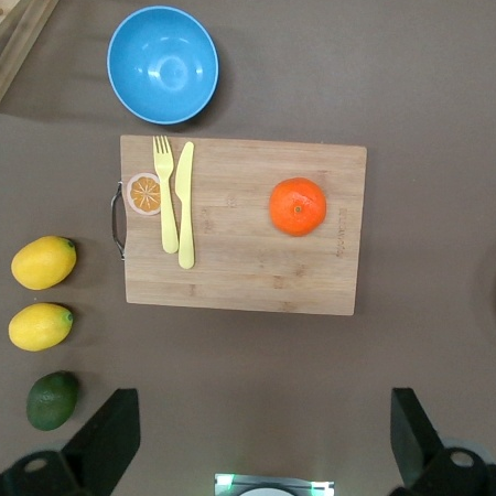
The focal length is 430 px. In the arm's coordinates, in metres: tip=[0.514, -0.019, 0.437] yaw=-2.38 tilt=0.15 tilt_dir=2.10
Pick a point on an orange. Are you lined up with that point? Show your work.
Orange: pixel (298, 203)
Where the gripper would land: (295, 214)
Error right in the picture: about 0.002 m
Error up in the picture: about 0.014 m
Picture right, in the arm's axes = (cos(yaw), sin(yaw)) = (cos(-2.38), sin(-2.38)) = (-0.724, -0.690)
Picture up, in the arm's axes = (-sin(yaw), cos(yaw)) = (0.690, -0.724)
Move = error right * picture right + error up * picture up = 0.002 * (-0.724, -0.690) + 0.014 * (0.690, -0.724) = (0.008, -0.012) m
Target = tip + move = (0.514, -0.019) + (0.008, -0.012) = (0.522, -0.031) m
Length of the move = sqrt(0.008^2 + (-0.012)^2) = 0.014 m
Lined up (within 0.02 m)? 0.014 < 0.02, so yes
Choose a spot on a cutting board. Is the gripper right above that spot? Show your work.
Cutting board: pixel (251, 267)
Where the gripper would land: (295, 214)
Error right in the picture: about -0.066 m
Error up in the picture: about -0.085 m
Picture right, in the arm's axes = (cos(yaw), sin(yaw)) = (cos(-2.38), sin(-2.38)) = (-0.724, -0.690)
Picture up, in the arm's axes = (-sin(yaw), cos(yaw)) = (0.690, -0.724)
Move = error right * picture right + error up * picture up = -0.066 * (-0.724, -0.690) + (-0.085) * (0.690, -0.724) = (-0.011, 0.107) m
Target = tip + move = (0.514, -0.019) + (-0.011, 0.107) = (0.503, 0.088) m
Length of the move = sqrt((-0.011)^2 + 0.107^2) = 0.108 m
Lined up (within 0.02 m)? 0.108 >= 0.02, so no
